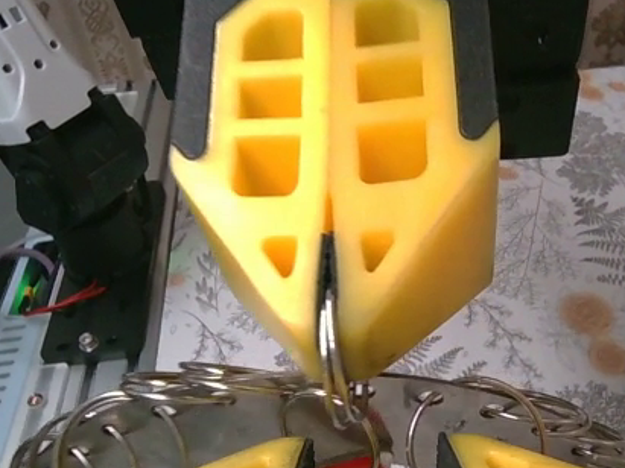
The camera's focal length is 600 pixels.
Q: which is deeper point (155, 146) or point (352, 12)
A: The more distant is point (155, 146).
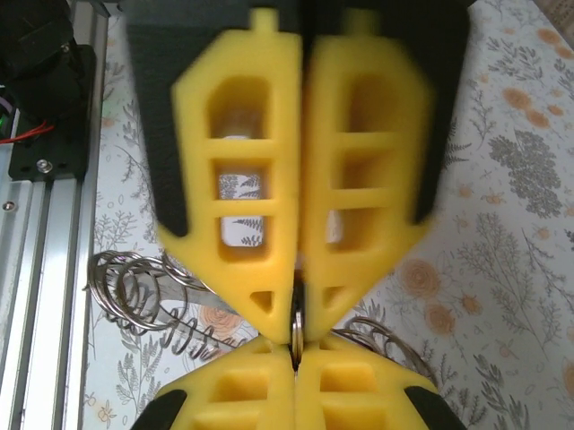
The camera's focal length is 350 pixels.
Q: which is deeper point (518, 152) or point (386, 214)
A: The more distant is point (518, 152).
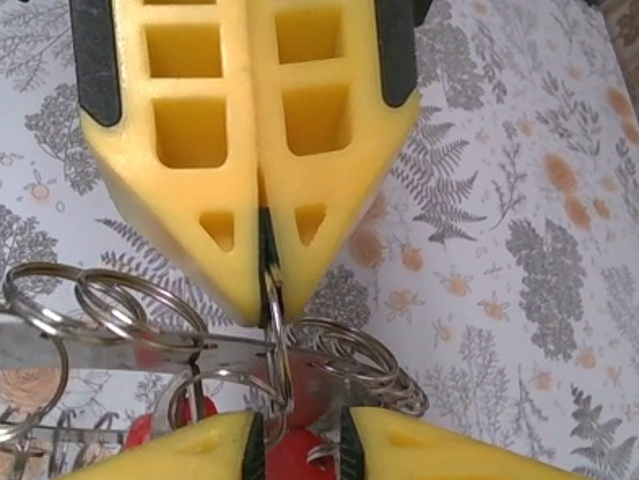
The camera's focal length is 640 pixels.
Q: which is deeper point (98, 52) or point (482, 383)
A: The more distant is point (482, 383).
